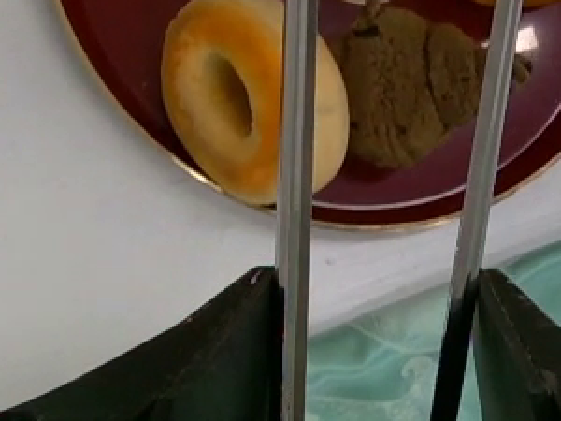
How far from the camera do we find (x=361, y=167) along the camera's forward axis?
0.362 meters

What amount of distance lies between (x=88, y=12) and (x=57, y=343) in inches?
5.98

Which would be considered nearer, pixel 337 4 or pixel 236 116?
pixel 236 116

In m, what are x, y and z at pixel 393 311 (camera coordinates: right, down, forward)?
(0.057, 0.051, 0.365)

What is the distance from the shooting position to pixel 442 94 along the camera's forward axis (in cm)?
30.9

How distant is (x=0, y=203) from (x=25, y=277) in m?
0.036

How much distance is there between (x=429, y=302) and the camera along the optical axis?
366mm

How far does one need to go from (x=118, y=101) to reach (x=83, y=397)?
0.257 m

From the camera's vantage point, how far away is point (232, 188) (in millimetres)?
327

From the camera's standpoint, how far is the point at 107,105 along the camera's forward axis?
360 mm

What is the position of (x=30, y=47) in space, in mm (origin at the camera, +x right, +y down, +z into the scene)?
(-112, -75, 356)

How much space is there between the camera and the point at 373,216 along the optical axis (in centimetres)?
35.7

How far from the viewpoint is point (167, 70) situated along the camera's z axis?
1.095 ft

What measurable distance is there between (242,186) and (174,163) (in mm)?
37

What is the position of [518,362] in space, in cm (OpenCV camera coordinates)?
(3.0, 1.9, 9.0)

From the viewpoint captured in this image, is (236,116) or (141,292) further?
(141,292)

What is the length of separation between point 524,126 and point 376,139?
0.104 metres

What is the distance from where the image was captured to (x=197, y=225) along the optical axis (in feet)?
1.193

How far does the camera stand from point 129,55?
354mm

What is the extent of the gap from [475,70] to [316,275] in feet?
0.426
